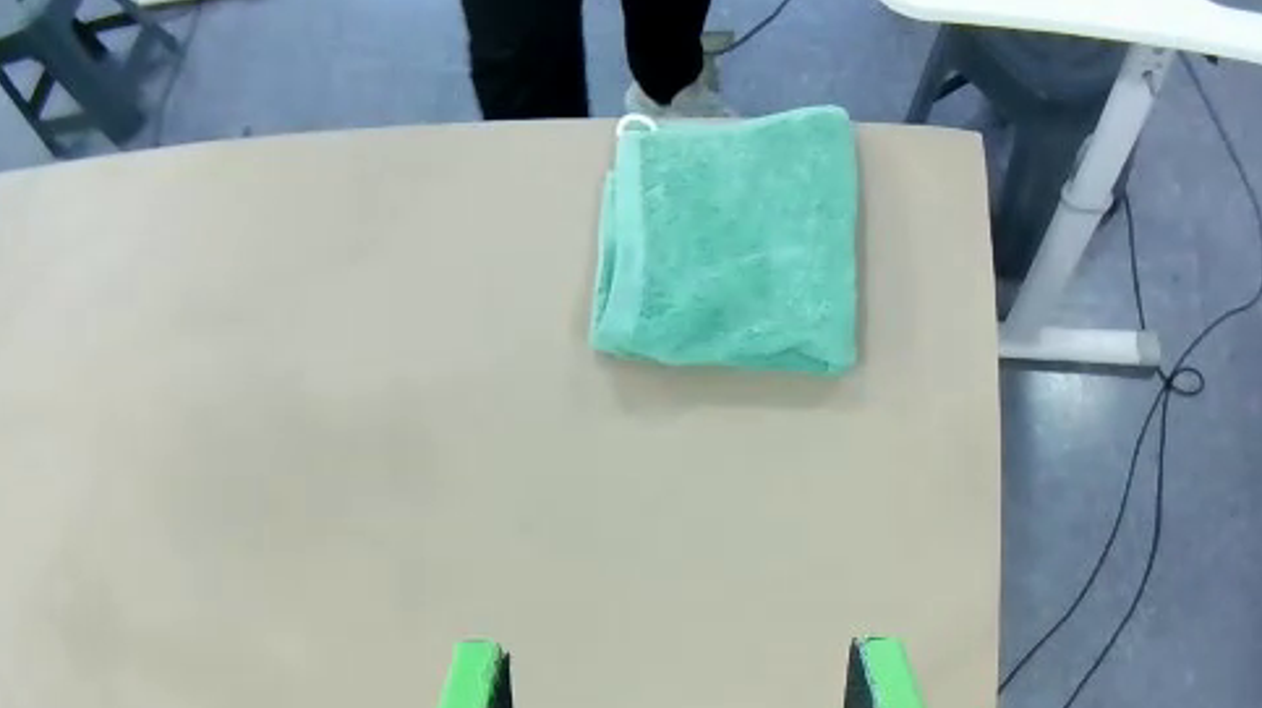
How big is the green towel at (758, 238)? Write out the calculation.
Real size ≈ 16.8 cm
Endpoints: (598, 236), (854, 240)
Size in pixels = √((854 − 598)² + (240 − 236)²) = 256 px
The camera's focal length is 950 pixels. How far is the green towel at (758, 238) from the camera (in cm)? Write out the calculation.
Depth = focal length × real size / size in pixels = 950 × 16.8 / 256 = 62.3 cm
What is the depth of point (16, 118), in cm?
201.0
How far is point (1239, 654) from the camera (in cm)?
125.3
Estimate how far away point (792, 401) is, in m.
0.579
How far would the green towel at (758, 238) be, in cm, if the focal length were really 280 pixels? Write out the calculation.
Depth = focal length × real size / size in pixels = 280 × 16.8 / 256 = 18.4 cm
